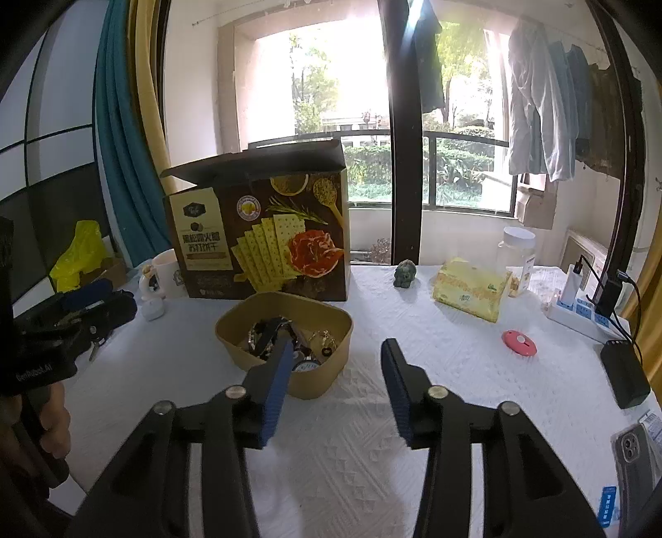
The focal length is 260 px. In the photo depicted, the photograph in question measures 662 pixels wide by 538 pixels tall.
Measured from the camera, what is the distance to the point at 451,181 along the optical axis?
6.374ft

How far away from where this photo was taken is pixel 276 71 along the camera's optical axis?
1.649m

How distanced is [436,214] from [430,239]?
21.3cm

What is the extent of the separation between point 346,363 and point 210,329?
9.10 inches

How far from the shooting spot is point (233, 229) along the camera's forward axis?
1.260 ft

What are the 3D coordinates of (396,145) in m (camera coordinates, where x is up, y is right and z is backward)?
(0.305, 0.143, -0.518)

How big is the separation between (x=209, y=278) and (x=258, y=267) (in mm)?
112

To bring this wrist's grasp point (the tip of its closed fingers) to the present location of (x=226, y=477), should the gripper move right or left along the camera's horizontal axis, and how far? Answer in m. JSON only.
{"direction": "left", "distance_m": 0.026}

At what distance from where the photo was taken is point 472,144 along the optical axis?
1.737 metres

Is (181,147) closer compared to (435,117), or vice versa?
(181,147)

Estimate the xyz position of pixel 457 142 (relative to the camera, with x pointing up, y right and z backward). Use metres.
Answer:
(1.150, 1.047, -1.757)

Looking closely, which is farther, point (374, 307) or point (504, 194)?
point (504, 194)

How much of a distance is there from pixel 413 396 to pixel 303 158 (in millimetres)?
340

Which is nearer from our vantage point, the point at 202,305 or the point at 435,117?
the point at 202,305

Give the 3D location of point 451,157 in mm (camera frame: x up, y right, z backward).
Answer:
(1024, 998, -1833)

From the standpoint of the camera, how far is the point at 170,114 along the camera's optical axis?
115.8 centimetres

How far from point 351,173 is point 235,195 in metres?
1.906

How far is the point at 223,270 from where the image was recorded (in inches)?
16.67

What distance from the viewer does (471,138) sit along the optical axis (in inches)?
64.64

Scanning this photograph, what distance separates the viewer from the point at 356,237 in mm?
2067

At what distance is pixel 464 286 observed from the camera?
1.188ft

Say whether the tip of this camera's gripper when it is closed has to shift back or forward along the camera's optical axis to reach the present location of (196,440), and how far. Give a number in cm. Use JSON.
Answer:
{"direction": "back", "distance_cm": 7.0}

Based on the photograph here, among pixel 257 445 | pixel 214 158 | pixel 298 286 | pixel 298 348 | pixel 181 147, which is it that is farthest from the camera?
pixel 181 147

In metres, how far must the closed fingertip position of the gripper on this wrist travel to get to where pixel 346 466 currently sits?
0.148

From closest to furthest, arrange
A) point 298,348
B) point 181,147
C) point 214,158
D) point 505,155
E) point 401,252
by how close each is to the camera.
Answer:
1. point 298,348
2. point 214,158
3. point 401,252
4. point 181,147
5. point 505,155

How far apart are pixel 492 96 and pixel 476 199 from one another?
1.067 m

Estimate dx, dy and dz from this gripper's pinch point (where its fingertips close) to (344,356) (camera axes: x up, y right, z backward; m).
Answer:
(-0.056, 0.010, -0.157)
